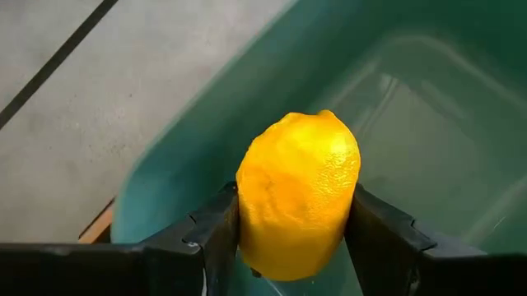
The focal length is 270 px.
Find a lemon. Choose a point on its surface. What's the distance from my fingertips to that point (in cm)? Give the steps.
Where the fingertips would meet: pixel (290, 197), depth ≈ 11.0 cm
Lemon: pixel (297, 175), depth ≈ 8.0 cm
Forward = object depth − fingertip depth = 8.0 − 11.0 = -3.0 cm
Right of the fingertips ≈ -0.1 cm
Down from the fingertips ≈ -1.2 cm
Total distance = √(forward² + right² + down²) = √((-3.0)² + (-0.1)² + (-1.2)²) = 3.2 cm
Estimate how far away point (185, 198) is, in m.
0.11
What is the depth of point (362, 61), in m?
0.15
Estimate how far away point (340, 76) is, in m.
0.15
